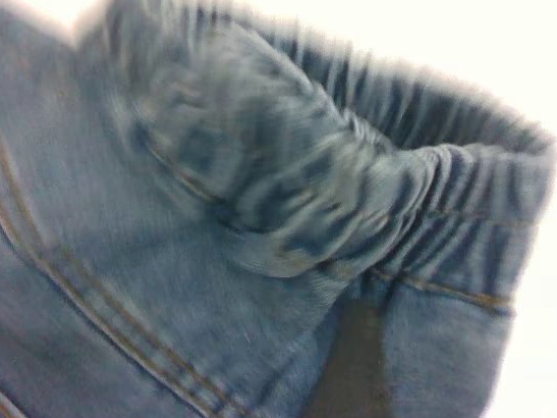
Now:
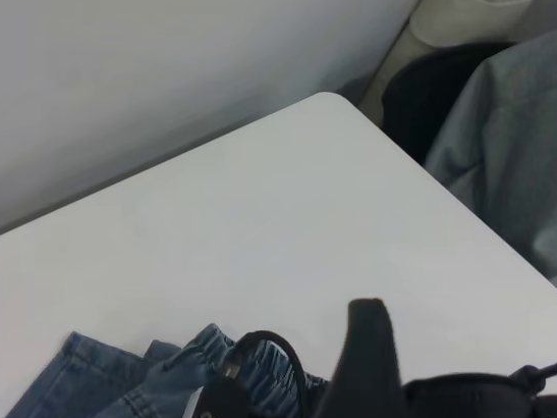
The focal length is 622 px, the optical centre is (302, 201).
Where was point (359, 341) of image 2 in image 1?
on the gripper
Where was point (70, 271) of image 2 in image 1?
out of view
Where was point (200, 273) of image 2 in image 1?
out of view
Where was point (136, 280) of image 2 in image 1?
out of view
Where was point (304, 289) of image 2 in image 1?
out of view
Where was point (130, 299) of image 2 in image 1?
out of view
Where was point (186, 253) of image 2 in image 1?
out of view
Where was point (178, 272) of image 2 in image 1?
out of view
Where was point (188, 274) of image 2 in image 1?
out of view
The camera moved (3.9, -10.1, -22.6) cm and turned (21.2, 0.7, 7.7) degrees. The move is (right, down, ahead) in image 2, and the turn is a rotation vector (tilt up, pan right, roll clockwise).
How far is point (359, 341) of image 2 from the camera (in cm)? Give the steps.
Match in image 1: it moves with the camera, so can't triangulate
Estimated depth ≈ 10.6 cm
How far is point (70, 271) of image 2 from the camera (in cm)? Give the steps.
Match in image 1: out of view, so can't triangulate
Estimated depth ≈ 47.5 cm
